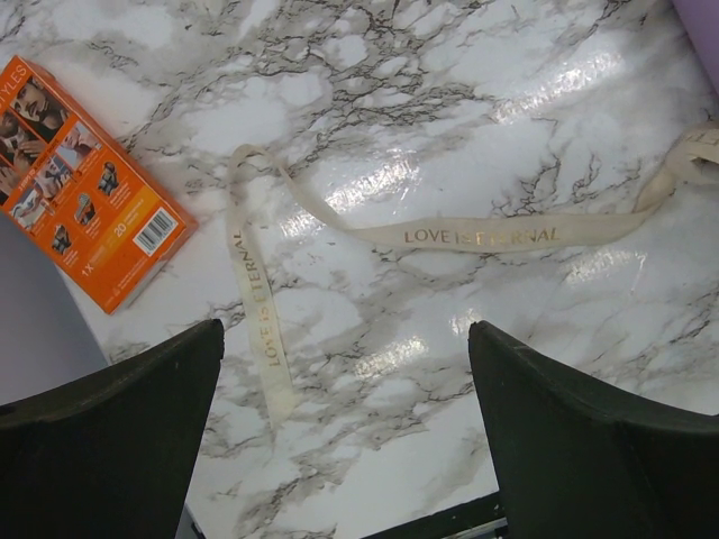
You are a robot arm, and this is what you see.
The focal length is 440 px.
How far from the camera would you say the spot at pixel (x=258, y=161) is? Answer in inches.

13.1 in.

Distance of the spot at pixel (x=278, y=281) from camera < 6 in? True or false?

false

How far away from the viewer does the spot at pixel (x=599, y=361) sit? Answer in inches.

That's 13.0 in.

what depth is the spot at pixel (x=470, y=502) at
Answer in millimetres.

Close to 359 mm.

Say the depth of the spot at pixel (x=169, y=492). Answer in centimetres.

It's 10.9 cm away.

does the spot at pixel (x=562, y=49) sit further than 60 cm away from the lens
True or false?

false

